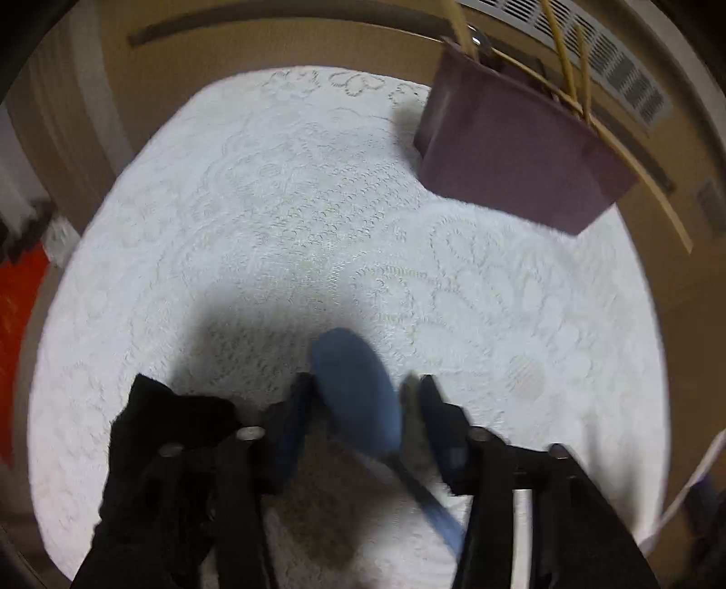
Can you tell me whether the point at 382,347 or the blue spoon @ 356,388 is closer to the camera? The blue spoon @ 356,388
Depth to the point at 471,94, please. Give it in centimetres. 11.4 cm
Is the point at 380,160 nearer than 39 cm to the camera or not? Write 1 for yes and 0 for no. 1
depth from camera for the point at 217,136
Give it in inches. 7.2 in
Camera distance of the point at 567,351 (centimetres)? 16.2 cm
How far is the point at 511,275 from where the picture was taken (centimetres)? 17.6 cm
